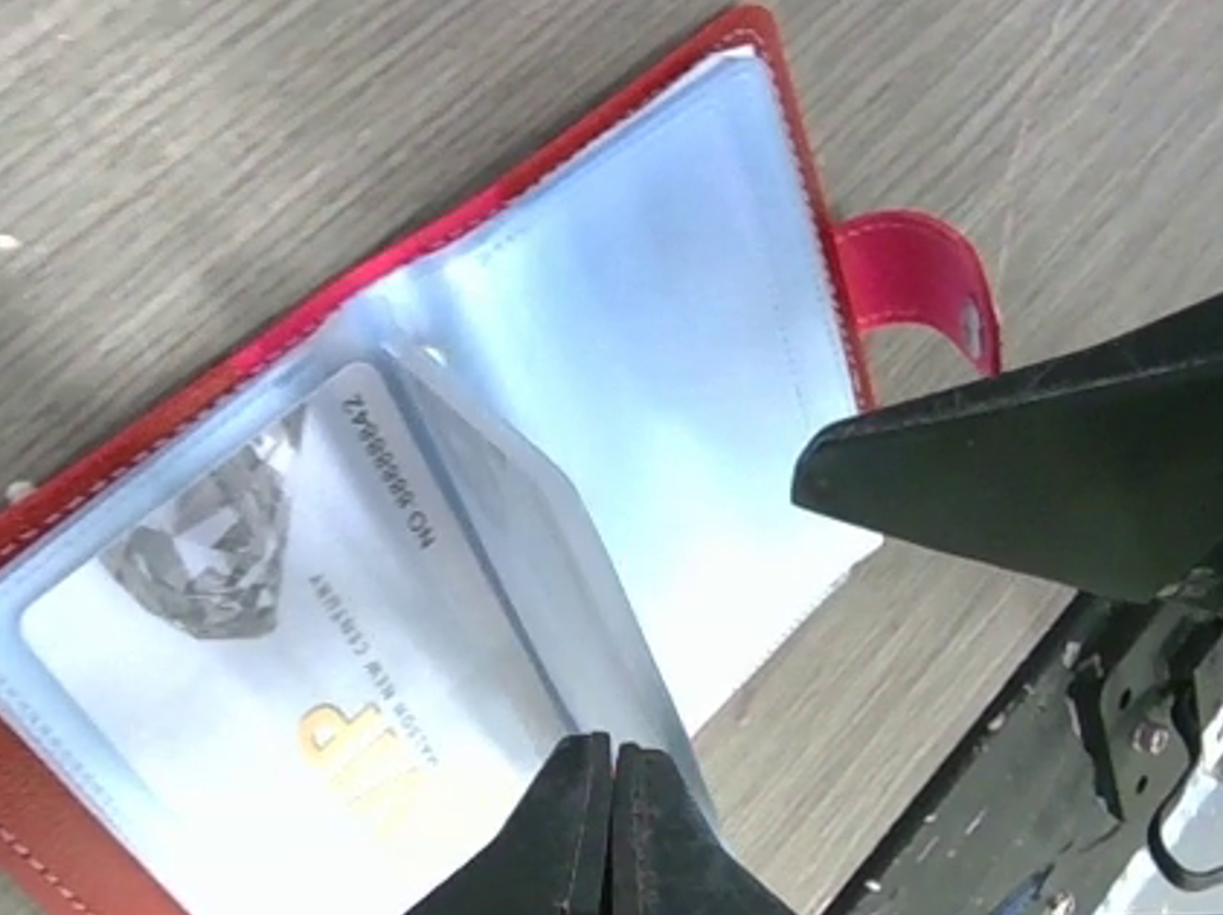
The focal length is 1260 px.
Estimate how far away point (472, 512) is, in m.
0.178
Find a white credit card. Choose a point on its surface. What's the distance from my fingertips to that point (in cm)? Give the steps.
Where the fingertips would meet: at (599, 763), depth ~ 14.9 cm
White credit card: at (280, 646), depth ~ 16.4 cm
Forward = object depth - fingertip depth = 16.4 - 14.9 = 1.5 cm
Right of the fingertips ~ -4.2 cm
Down from the fingertips ~ -1.3 cm
Straight-line distance = sqrt(forward**2 + right**2 + down**2) = sqrt(1.5**2 + (-4.2)**2 + (-1.3)**2) = 4.6 cm
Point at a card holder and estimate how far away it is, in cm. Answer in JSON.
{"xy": [547, 393], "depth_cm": 17.9}
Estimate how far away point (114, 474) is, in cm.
14.8
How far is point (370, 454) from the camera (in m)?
0.165
